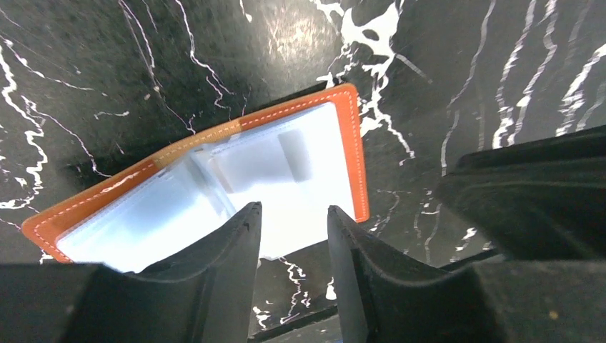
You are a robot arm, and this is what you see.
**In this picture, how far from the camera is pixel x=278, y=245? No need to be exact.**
Pixel x=278, y=245 sits about 19 cm away.

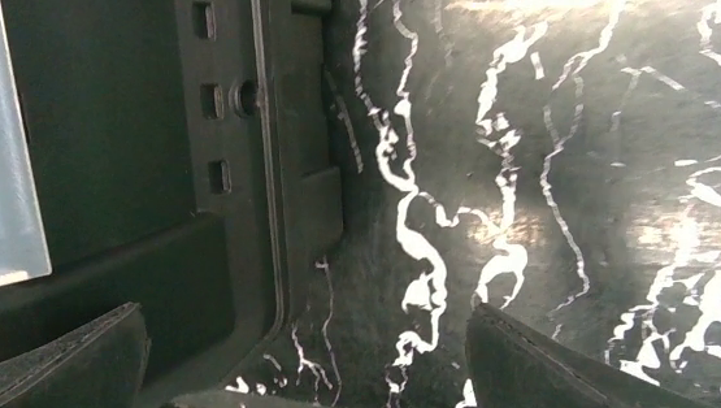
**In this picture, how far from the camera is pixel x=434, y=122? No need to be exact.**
Pixel x=434, y=122 sits about 28 cm away.

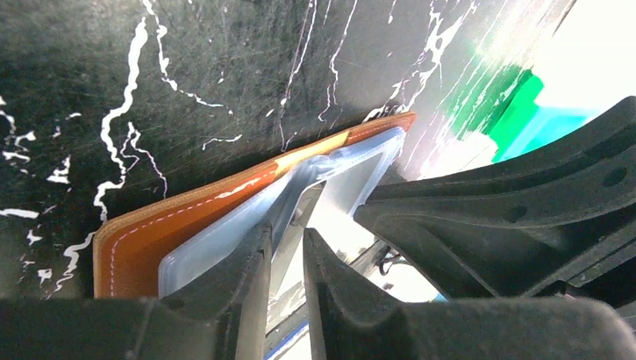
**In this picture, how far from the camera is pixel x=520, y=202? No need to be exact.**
Pixel x=520, y=202 sits about 15 cm away.

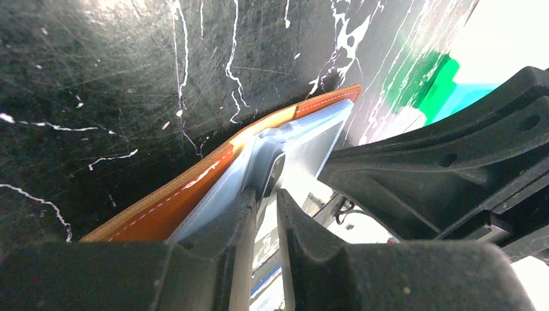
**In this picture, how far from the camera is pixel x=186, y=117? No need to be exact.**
Pixel x=186, y=117 sits about 9 cm away.

